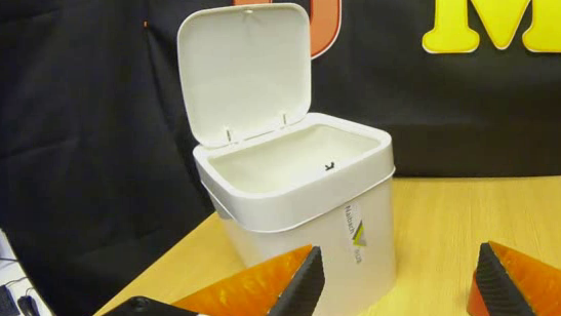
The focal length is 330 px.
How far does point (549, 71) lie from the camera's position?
43.7 cm

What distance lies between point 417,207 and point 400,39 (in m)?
0.39

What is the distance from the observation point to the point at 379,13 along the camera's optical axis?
1.837 ft

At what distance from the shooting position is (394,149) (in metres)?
0.69

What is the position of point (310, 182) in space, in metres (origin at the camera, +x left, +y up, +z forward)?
(-0.026, -0.024, 0.291)

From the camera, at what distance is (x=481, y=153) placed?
0.60m

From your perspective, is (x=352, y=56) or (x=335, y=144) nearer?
(x=335, y=144)

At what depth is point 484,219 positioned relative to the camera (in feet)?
1.71

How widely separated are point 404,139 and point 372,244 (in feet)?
1.21

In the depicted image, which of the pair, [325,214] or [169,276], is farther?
[169,276]

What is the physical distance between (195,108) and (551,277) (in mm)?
383

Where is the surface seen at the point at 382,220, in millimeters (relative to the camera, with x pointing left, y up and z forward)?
(-113, -84, 363)

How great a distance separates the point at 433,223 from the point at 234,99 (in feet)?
1.43

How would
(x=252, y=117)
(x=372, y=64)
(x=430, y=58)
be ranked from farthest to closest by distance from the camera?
1. (x=372, y=64)
2. (x=430, y=58)
3. (x=252, y=117)

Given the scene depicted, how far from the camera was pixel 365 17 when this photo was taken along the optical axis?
0.58m

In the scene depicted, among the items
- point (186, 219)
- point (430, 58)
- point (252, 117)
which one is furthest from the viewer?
point (186, 219)

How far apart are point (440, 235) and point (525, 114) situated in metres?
0.33

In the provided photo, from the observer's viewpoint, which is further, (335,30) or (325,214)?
(335,30)

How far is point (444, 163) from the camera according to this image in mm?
660

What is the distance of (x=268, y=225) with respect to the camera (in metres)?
0.29

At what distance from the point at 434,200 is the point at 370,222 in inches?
13.63

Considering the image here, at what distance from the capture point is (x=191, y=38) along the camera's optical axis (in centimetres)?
34.5

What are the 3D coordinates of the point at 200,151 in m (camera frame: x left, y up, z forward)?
(0.100, 0.007, 0.401)
